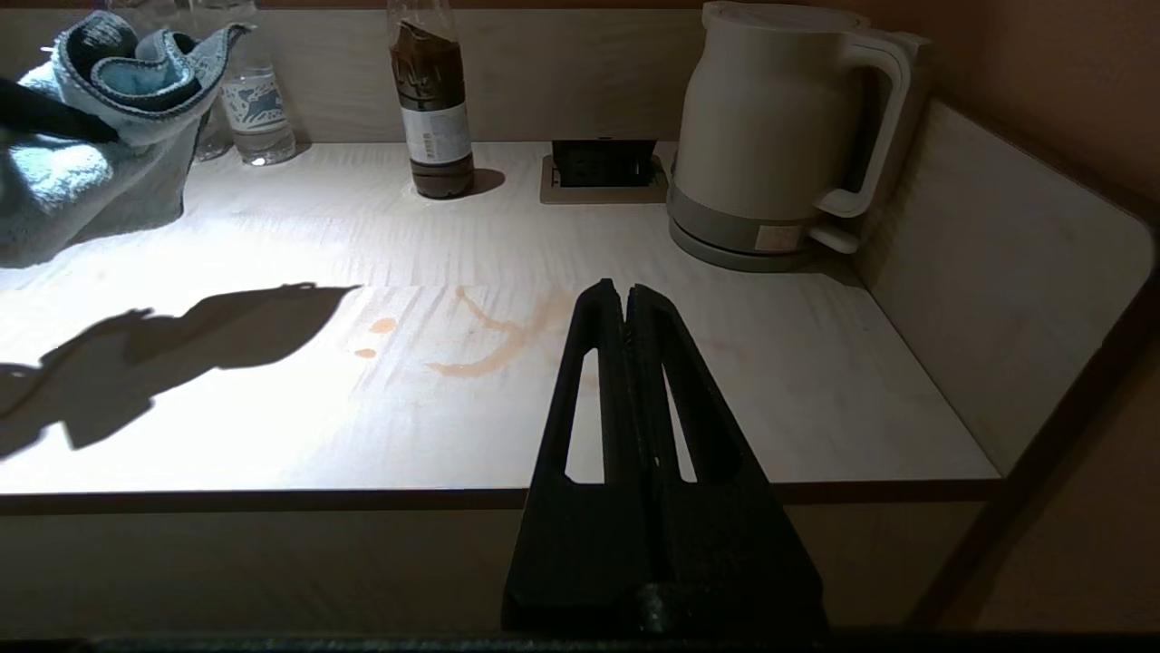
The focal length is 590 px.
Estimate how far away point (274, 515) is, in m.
0.338
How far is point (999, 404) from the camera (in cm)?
34.1
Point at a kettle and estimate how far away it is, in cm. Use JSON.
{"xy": [771, 116], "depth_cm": 42.3}
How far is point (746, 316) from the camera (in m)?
0.454
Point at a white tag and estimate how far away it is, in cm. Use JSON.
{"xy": [437, 128], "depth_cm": 56.0}
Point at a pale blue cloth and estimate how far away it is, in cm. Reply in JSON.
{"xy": [86, 191], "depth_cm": 32.6}
